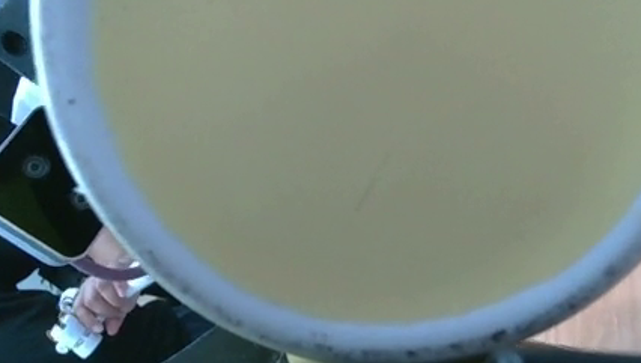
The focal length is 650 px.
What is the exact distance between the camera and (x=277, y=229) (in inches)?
2.83

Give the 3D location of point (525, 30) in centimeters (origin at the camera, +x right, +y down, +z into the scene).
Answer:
(2.3, -1.7, 7.0)

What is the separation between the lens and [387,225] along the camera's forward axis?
0.071m

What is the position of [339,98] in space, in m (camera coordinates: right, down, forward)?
(0.002, -0.009, 0.072)

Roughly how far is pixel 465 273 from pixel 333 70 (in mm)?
27

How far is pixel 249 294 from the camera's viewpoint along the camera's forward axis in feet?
0.235

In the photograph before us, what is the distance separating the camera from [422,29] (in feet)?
0.233

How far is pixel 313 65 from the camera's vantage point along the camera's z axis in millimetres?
72

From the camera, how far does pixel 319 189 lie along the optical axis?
0.235ft

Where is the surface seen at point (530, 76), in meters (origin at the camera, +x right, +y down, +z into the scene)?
(0.023, -0.012, 0.070)

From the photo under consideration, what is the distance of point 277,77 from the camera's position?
0.072 m

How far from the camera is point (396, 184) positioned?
0.234ft

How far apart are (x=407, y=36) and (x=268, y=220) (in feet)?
0.084

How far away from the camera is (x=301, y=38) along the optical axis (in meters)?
0.072

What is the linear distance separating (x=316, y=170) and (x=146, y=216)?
1.9 centimetres
